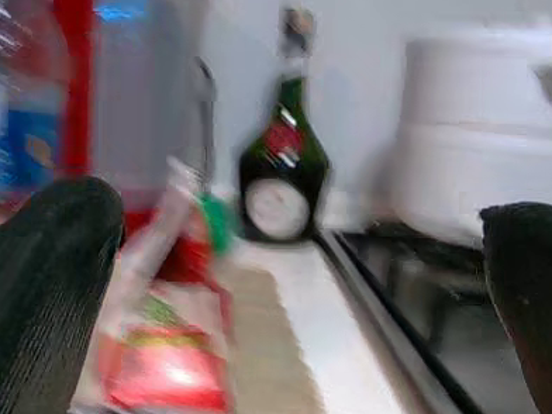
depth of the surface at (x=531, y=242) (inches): 3.4
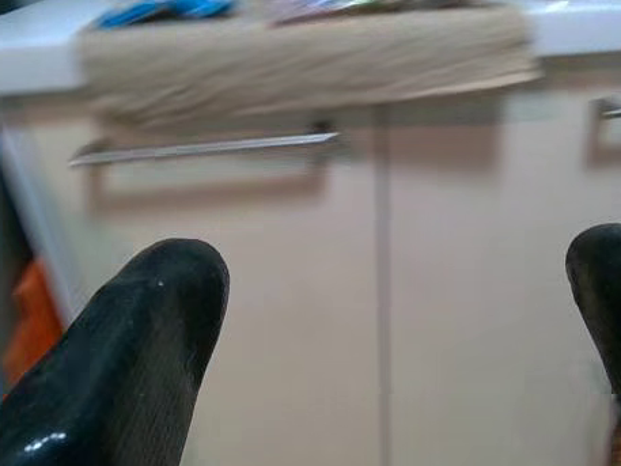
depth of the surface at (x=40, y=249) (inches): 19.2
